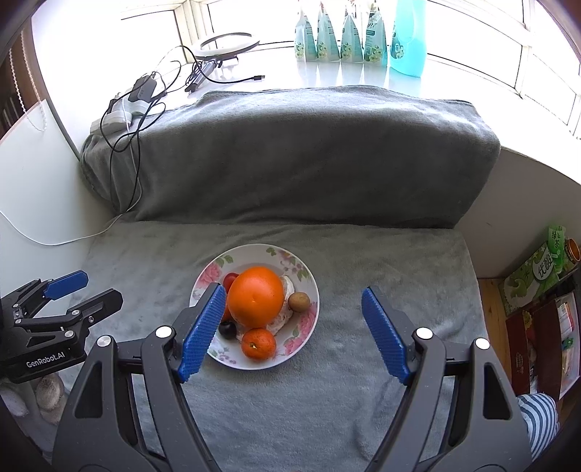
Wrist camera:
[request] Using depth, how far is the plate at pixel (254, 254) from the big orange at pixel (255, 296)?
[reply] ~106 millimetres
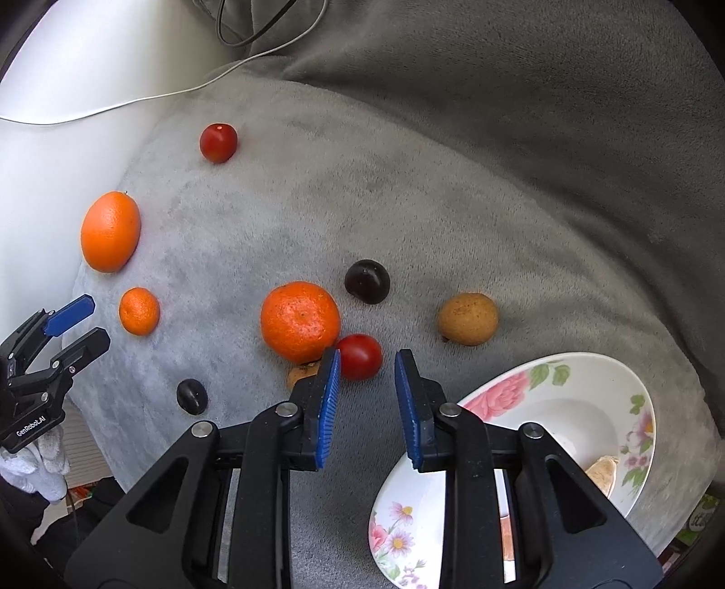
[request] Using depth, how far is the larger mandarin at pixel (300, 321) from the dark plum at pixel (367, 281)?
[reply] ~37 millimetres
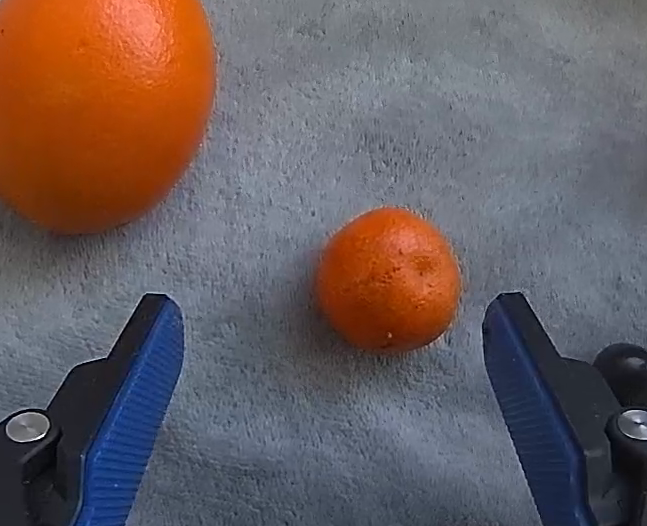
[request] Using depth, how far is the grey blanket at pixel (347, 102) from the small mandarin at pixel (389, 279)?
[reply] ~68 millimetres
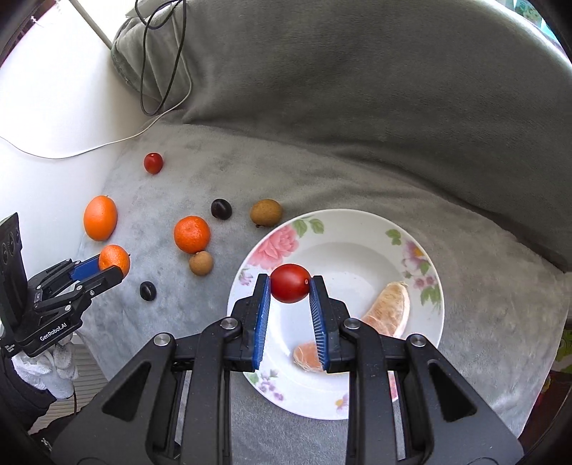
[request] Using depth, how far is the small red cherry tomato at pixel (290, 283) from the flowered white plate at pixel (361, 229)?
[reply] ~86 millimetres
